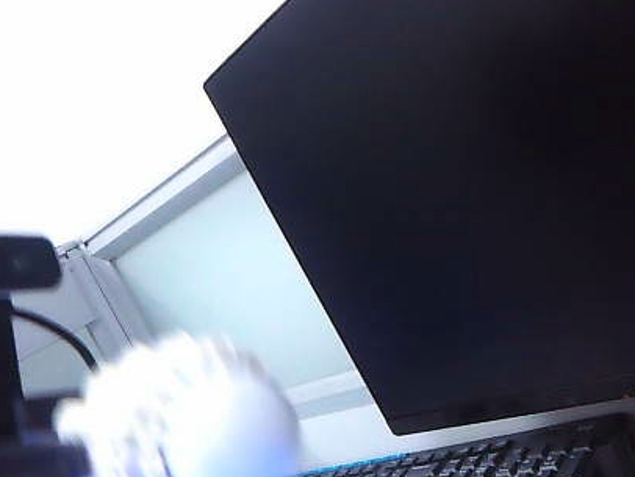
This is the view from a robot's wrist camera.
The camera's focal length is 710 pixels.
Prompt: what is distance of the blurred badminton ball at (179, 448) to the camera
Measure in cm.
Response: I'd say 16.9 cm.

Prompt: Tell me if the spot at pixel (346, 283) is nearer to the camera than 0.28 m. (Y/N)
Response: N

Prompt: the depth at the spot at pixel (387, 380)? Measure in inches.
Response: Approximately 21.8 in.

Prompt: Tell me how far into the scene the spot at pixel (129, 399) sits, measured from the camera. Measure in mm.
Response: Estimated at 177 mm.

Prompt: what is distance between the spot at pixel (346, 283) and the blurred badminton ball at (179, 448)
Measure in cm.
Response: roughly 38.1 cm

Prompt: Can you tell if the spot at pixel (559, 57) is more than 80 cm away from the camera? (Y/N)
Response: N

